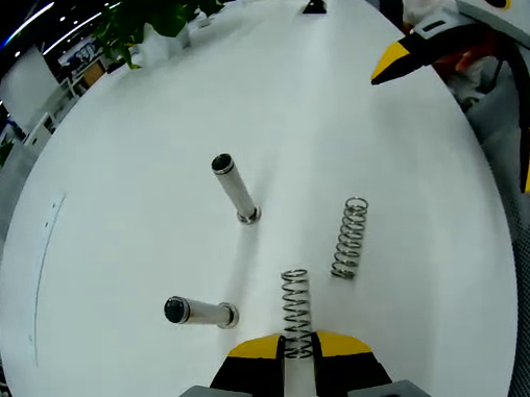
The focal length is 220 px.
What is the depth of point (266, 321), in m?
0.131
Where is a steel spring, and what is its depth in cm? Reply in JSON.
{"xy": [296, 308], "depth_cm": 13.3}
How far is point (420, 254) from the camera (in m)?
0.140
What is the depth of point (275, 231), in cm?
15.4
